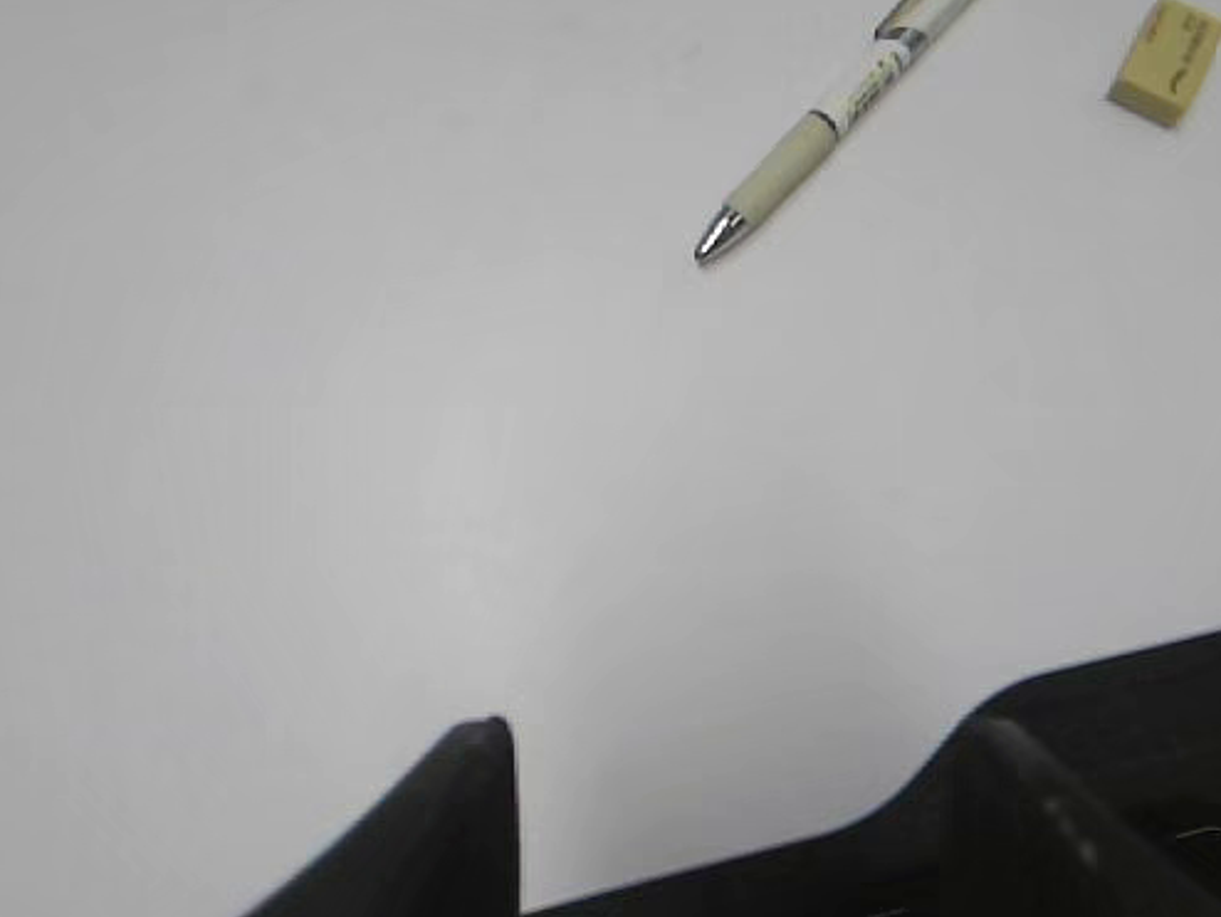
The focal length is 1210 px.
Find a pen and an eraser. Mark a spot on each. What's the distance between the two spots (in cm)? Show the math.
Pen: at (747, 203), depth ≈ 33.2 cm
Eraser: at (1165, 67), depth ≈ 34.6 cm
Difference across the image ≈ 12.5 cm
Depth difference = 34.6 − 33.2 = 1.4 cm
Straight-line distance = √(difference across the image² + depth difference²) = √(12.5² + 1.4²) = 12.6 cm
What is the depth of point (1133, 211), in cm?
34.5
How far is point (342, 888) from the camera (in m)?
0.085
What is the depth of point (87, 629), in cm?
30.4
